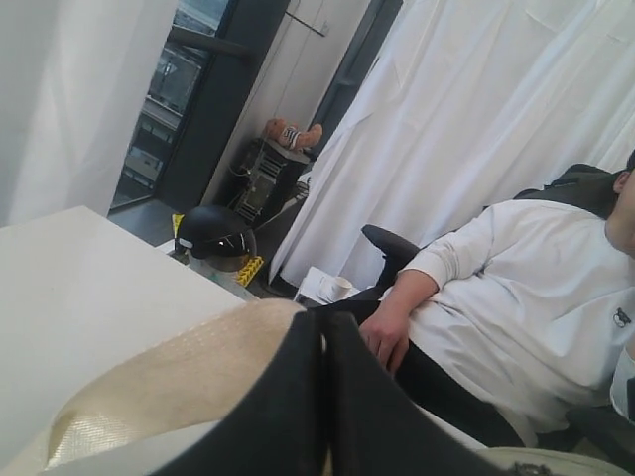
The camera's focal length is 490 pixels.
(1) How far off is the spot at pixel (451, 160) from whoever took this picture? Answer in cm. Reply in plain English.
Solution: The distance between the lens and the spot at pixel (451, 160) is 207 cm.
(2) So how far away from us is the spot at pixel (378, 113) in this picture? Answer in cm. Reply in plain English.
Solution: The spot at pixel (378, 113) sits 211 cm from the camera.
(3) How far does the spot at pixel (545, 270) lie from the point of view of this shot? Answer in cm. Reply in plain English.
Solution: From the viewpoint of this photo, the spot at pixel (545, 270) is 96 cm away.
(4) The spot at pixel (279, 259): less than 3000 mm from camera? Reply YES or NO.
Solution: YES
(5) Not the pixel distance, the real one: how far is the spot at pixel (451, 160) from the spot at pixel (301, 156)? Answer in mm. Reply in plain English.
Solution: The 3D distance between the spot at pixel (451, 160) and the spot at pixel (301, 156) comes to 832 mm.
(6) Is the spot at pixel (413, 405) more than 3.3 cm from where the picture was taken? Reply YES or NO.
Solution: YES
